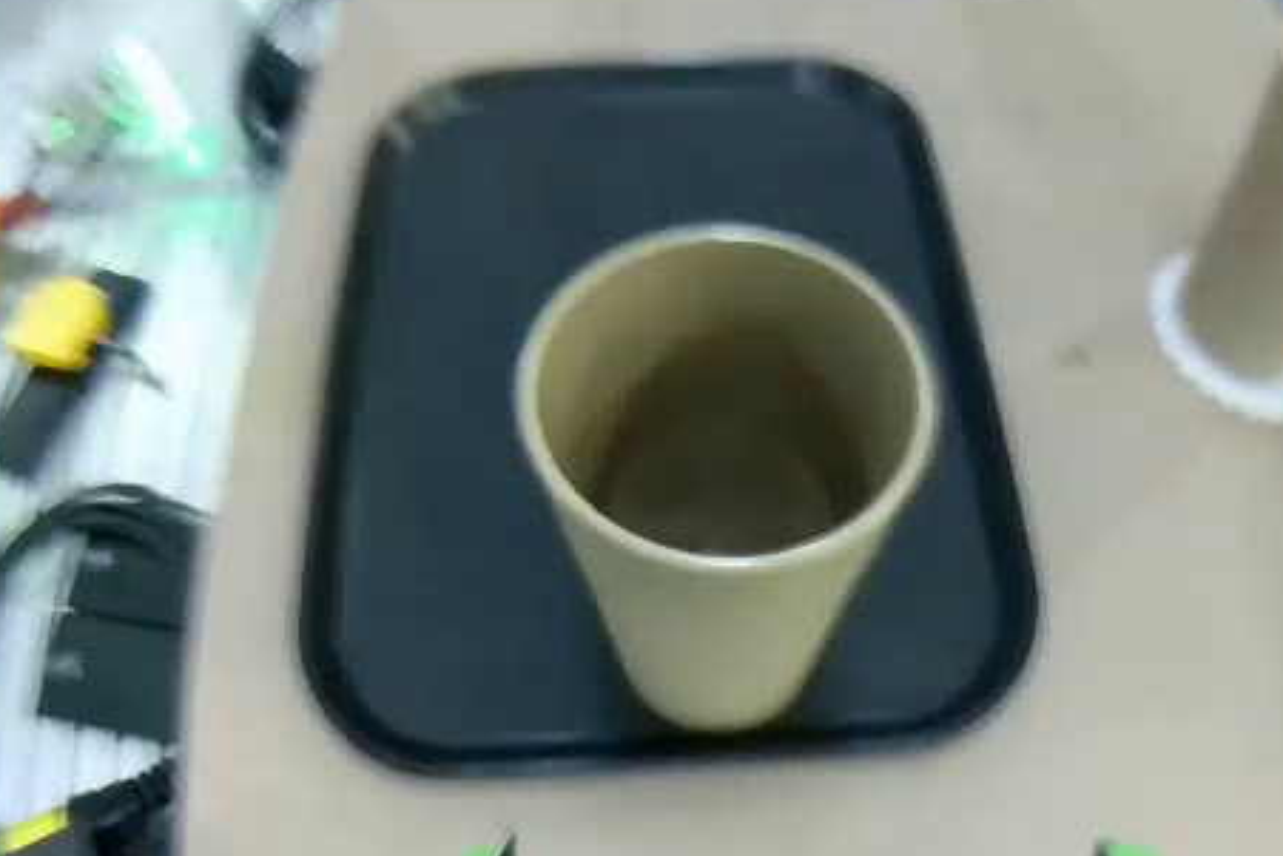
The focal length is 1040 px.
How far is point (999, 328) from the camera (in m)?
0.427
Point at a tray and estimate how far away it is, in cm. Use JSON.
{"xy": [453, 649], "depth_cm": 35.0}
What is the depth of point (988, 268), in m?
0.440
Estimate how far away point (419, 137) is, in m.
0.443
